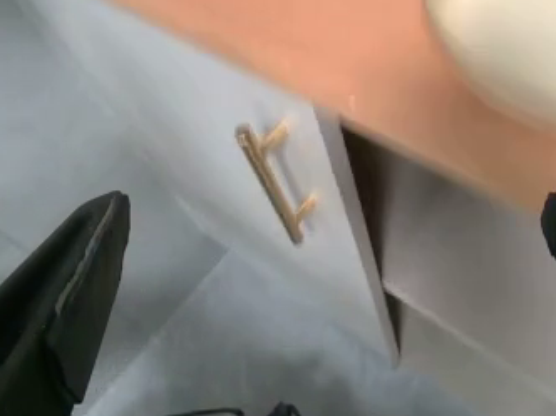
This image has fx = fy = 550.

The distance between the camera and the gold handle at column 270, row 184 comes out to 42 centimeters.
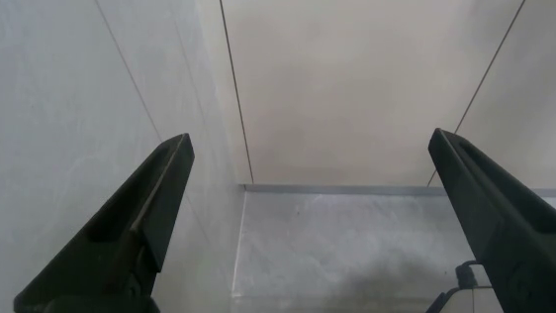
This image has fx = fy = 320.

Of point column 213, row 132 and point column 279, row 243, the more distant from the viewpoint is point column 279, row 243.
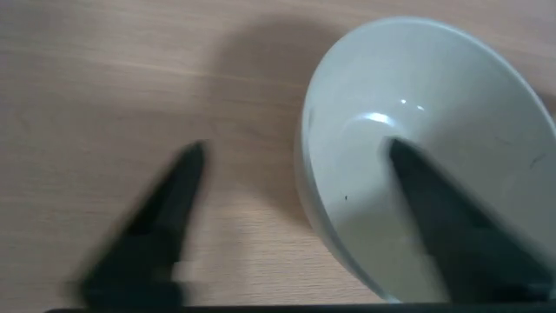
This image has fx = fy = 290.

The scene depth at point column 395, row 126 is 17 centimeters.
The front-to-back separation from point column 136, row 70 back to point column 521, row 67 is 10 centimeters.
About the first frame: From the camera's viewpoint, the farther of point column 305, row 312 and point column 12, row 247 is point column 305, row 312.
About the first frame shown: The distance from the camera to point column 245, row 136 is 37 centimeters.
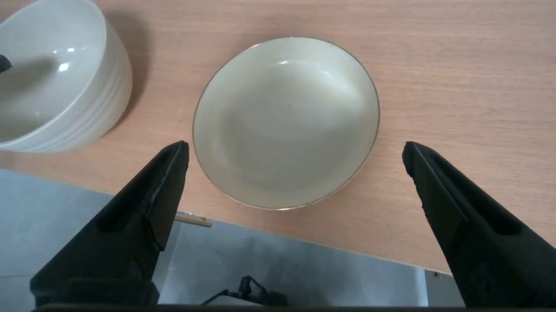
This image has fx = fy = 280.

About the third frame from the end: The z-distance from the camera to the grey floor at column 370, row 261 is 71 centimeters.
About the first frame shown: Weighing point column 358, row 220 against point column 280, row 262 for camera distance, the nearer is point column 358, row 220.
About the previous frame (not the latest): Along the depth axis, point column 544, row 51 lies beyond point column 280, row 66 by 9 centimeters.
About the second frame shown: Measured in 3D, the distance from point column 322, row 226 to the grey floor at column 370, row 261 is 13 centimeters.
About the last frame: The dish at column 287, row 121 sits 23 centimeters from the camera.
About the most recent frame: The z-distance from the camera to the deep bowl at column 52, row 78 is 29 centimeters.
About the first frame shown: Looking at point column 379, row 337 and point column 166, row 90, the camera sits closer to point column 166, row 90.
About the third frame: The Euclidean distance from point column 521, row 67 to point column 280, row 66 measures 23 centimeters.
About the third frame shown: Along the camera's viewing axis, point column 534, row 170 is 14 centimeters out.
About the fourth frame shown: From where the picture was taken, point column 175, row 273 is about 102 centimeters away.
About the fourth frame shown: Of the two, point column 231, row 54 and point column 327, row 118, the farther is point column 231, row 54.
